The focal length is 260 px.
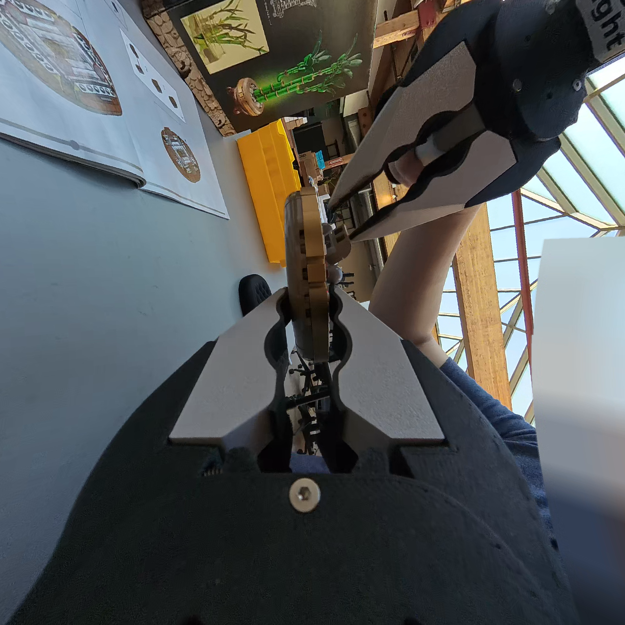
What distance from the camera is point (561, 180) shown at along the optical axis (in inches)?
194.16

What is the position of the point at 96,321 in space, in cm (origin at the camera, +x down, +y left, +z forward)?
(0.5, 12.1, 14.7)

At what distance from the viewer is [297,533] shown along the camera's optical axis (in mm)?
45

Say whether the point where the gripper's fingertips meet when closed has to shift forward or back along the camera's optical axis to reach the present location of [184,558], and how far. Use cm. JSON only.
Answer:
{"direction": "back", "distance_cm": 11.0}

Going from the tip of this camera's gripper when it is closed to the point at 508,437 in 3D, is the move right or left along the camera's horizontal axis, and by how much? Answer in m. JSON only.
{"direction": "right", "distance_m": 0.250}

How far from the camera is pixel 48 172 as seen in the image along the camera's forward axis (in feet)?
0.457

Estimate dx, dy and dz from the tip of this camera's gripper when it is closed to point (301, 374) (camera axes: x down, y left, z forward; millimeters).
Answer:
(665, 114, 2599)

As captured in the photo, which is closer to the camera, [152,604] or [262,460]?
[152,604]

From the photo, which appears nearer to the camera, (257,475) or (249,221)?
(257,475)

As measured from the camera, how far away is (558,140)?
0.151m

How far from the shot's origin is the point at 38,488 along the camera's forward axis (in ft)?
0.346

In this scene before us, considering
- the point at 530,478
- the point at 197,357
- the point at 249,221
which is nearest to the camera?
the point at 197,357

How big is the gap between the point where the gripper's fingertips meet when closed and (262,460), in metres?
0.200

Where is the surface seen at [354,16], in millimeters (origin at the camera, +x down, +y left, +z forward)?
(-368, -52, 326)

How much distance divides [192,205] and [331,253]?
0.745ft

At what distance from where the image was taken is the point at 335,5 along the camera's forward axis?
1.016ft

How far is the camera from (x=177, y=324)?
217mm

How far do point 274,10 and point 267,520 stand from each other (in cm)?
46.1

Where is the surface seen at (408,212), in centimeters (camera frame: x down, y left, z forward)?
(-5.1, -4.9, 13.4)

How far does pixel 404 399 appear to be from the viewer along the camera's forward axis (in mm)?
73

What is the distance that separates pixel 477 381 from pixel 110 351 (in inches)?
217.24

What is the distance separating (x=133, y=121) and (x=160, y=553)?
294mm

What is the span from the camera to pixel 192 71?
34.0cm

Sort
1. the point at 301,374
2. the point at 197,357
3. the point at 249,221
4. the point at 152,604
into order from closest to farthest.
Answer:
the point at 152,604 < the point at 197,357 < the point at 249,221 < the point at 301,374

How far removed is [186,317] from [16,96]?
154 millimetres

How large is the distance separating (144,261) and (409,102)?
196 millimetres

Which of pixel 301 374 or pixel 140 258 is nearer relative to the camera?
pixel 140 258
